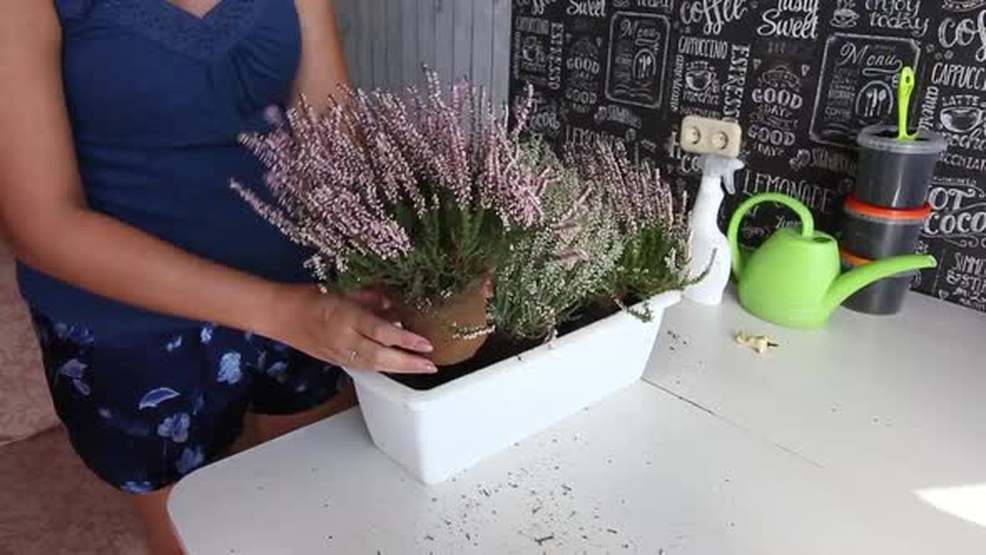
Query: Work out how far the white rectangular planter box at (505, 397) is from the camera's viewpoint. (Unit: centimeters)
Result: 133.3 cm.
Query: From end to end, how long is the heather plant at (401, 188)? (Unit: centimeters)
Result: 33.5 cm.
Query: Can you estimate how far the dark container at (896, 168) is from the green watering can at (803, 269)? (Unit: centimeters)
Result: 21.7 cm.
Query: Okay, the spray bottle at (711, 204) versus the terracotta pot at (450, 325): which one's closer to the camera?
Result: The terracotta pot.
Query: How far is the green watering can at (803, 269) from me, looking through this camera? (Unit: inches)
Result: 67.8 in.
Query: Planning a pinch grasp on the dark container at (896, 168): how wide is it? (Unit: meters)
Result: 0.144 m.
